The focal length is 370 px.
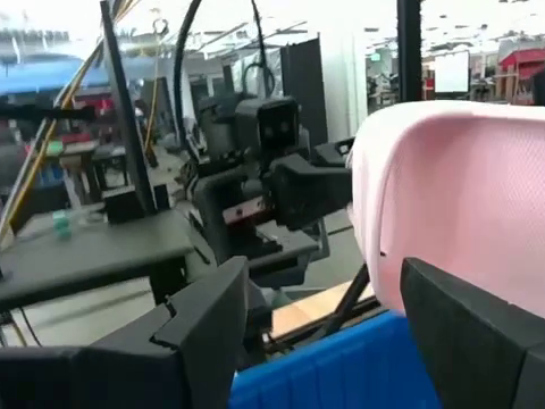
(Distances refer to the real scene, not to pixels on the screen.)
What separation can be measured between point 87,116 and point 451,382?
3.244 ft

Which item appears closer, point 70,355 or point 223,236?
point 70,355

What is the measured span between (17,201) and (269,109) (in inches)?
33.46

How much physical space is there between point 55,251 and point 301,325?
24.38 inches

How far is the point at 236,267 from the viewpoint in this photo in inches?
3.78

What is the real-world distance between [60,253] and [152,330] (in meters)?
0.931

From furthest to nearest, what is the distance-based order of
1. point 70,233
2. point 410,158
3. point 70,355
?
1. point 70,233
2. point 410,158
3. point 70,355

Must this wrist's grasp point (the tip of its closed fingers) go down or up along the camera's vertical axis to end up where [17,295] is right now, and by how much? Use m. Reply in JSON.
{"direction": "down", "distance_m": 0.159}

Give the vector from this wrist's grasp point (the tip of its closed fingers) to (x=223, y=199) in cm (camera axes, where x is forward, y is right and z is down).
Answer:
(18.0, -5.4, -2.4)

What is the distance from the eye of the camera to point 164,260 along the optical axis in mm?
795

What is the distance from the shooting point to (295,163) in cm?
29.0

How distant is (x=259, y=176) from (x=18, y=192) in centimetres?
83.8

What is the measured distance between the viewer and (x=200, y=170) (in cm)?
36.5

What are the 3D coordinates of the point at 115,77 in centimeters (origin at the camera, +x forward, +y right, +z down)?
(76.2, -31.8, -25.7)

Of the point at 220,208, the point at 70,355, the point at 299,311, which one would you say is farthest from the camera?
the point at 299,311

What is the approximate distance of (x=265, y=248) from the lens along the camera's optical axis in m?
0.298

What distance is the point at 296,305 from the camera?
66.7cm

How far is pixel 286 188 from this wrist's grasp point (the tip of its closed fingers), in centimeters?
17.7

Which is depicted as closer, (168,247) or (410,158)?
(410,158)

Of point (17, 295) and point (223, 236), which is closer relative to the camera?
point (223, 236)

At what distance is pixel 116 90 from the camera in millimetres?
775

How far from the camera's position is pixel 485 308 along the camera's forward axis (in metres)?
0.069

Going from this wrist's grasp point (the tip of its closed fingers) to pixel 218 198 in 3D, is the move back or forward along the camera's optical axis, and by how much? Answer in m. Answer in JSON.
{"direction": "forward", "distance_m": 0.180}

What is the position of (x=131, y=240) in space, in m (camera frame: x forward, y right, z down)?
(0.876, -0.329, 0.084)

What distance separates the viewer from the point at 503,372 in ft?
0.198

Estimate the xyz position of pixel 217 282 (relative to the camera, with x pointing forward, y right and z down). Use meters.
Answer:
(0.085, -0.013, 0.018)

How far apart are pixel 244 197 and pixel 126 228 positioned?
29.42 inches
